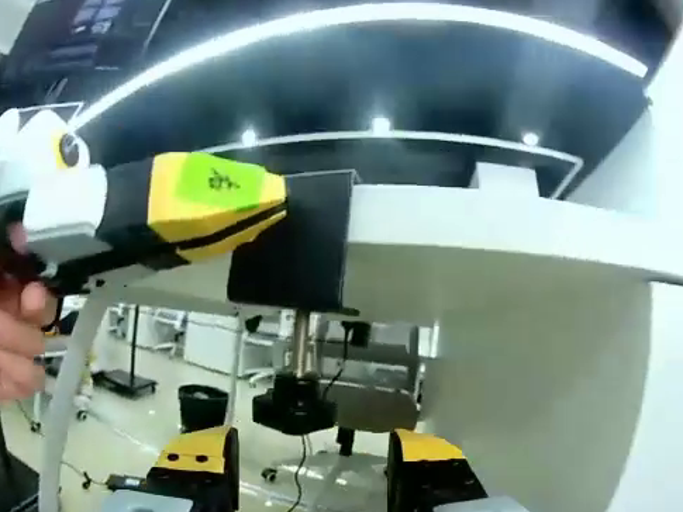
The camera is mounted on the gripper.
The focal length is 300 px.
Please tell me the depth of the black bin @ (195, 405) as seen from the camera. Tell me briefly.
The camera is 1.094 meters from the black bin @ (195, 405).
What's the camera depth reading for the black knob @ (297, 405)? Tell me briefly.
Roughly 0.113 meters.
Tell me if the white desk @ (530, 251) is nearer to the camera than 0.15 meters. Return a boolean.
True
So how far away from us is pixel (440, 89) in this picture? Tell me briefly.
2.459 meters.
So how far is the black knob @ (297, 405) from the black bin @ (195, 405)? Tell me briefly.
I'd say 1.316 meters.
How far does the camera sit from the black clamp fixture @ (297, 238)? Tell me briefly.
The depth is 0.109 meters.
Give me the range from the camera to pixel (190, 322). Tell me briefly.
Its depth is about 2.871 meters.
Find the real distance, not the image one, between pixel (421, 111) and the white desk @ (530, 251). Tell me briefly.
3.218 meters
